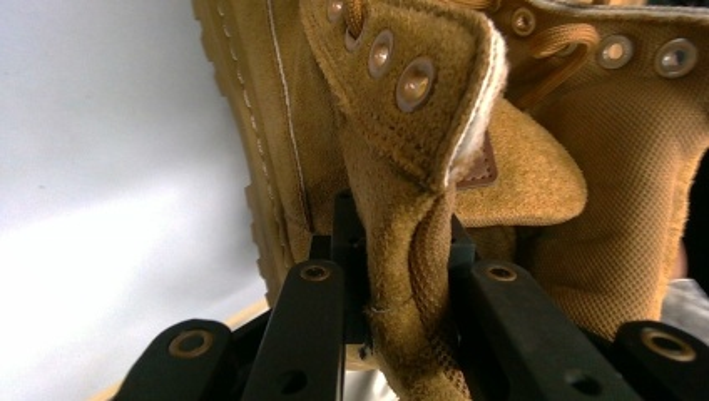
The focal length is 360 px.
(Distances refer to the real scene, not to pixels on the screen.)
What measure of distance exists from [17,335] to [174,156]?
11.9 cm

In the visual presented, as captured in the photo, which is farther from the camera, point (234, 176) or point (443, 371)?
point (234, 176)

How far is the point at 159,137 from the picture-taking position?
20.3cm

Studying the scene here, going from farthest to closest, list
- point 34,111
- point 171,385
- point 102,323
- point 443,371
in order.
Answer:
point 102,323, point 34,111, point 443,371, point 171,385

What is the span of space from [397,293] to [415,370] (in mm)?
18

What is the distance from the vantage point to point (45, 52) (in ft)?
0.556

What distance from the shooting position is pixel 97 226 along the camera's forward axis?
0.195m

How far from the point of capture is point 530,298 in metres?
0.066

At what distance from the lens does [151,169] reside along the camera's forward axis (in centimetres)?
20.4

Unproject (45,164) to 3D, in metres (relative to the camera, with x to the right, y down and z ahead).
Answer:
(-0.152, -0.018, 0.178)

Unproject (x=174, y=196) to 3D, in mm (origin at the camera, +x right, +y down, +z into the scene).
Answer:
(-106, -3, 213)

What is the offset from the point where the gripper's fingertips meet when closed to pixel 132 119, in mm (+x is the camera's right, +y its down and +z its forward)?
(-129, -51, 80)

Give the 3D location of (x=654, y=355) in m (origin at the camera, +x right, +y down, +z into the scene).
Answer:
(0.047, 0.024, 0.056)

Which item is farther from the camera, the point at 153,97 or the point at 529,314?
the point at 153,97

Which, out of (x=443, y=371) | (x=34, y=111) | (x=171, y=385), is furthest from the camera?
(x=34, y=111)

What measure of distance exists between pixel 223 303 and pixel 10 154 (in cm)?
13.8

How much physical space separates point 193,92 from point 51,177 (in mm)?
83

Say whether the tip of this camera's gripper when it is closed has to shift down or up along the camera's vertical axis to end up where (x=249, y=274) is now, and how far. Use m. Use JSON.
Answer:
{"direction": "down", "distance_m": 0.044}

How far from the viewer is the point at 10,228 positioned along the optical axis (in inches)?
6.88

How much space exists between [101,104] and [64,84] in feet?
0.054

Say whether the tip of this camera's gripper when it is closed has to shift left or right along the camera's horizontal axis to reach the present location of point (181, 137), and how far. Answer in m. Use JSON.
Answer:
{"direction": "left", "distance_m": 0.110}

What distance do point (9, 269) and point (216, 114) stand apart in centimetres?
12.9

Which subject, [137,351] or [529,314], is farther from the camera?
[137,351]

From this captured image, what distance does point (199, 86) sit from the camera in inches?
8.22

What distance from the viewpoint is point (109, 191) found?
0.637 ft

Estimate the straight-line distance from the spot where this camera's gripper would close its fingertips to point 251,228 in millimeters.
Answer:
152

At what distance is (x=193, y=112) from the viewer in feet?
0.688
